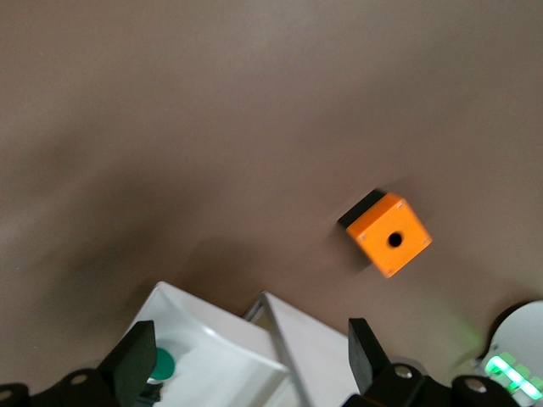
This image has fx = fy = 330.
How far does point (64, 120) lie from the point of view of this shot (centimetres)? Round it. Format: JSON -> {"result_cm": 35}
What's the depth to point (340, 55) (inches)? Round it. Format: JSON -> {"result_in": 15}
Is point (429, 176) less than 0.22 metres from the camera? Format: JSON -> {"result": false}
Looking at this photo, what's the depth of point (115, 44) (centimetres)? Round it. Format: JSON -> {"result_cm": 34}
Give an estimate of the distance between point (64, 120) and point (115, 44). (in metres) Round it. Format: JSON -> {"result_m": 0.10}
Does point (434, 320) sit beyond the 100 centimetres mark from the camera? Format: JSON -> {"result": false}
